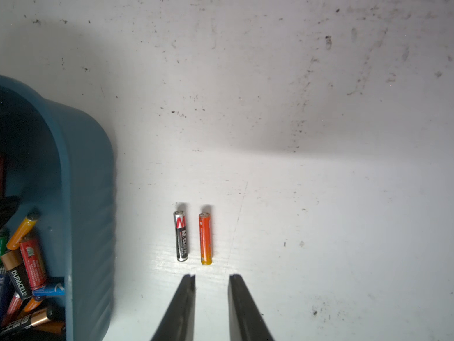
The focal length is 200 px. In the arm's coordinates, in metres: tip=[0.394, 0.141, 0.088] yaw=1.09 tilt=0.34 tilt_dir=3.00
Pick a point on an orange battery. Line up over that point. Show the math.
Orange battery: pixel (203, 216)
Going straight down, the gripper lands at: (218, 221)
Offset right in the image ≈ -0.013 m
Offset up in the image ≈ 0.007 m
Image right, in the arm's axes = (cos(yaw), sin(yaw)) = (cos(1.09), sin(1.09)) = (0.462, 0.887)
Image up, in the arm's axes = (-sin(yaw), cos(yaw)) = (-0.887, 0.462)
Move = offset right · image right + offset up · image up = -0.013 · (0.462, 0.887) + 0.007 · (-0.887, 0.462) = (-0.012, -0.008) m
Target = tip + move = (0.394, 0.141) + (-0.012, -0.008) = (0.382, 0.133) m
Length of the move = √((-0.012)² + (-0.008)²) = 0.014 m
Lined up before moving (within 0.02 m)? 0.014 < 0.02, so yes
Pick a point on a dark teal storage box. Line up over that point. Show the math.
Dark teal storage box: pixel (73, 141)
Going straight down, the gripper lands at: (218, 221)
Offset right in the image ≈ -0.090 m
Offset up in the image ≈ 0.065 m
Image right, in the arm's axes = (cos(yaw), sin(yaw)) = (cos(1.09), sin(1.09)) = (0.462, 0.887)
Image up, in the arm's axes = (-sin(yaw), cos(yaw)) = (-0.887, 0.462)
Move = offset right · image right + offset up · image up = -0.090 · (0.462, 0.887) + 0.065 · (-0.887, 0.462) = (-0.099, -0.050) m
Target = tip + move = (0.394, 0.141) + (-0.099, -0.050) = (0.295, 0.091) m
Length of the move = √((-0.099)² + (-0.050)²) = 0.111 m
Lined up before moving (within 0.02 m)? 0.111 ≥ 0.02, so no
